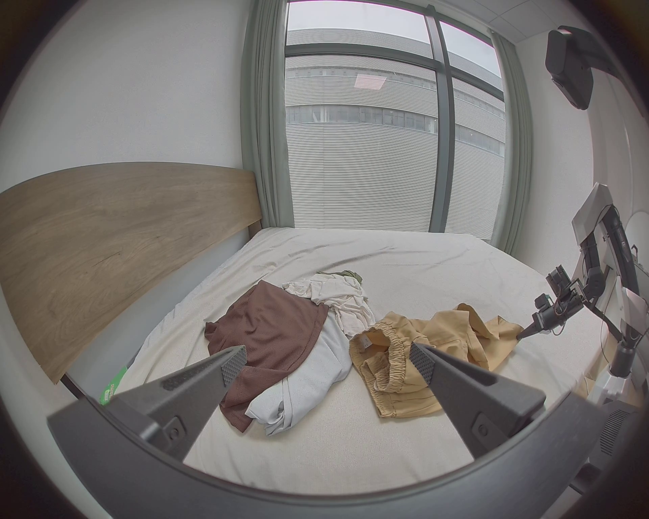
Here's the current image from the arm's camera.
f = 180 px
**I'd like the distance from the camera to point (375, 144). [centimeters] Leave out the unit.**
127.1

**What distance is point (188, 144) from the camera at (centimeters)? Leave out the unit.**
59.3

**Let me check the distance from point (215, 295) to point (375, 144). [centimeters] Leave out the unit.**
154.0

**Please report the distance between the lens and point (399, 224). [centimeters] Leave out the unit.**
152.0

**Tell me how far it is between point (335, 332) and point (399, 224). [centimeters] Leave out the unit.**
138.4

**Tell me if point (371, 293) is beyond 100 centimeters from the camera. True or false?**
false

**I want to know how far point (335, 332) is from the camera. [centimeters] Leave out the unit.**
41.3

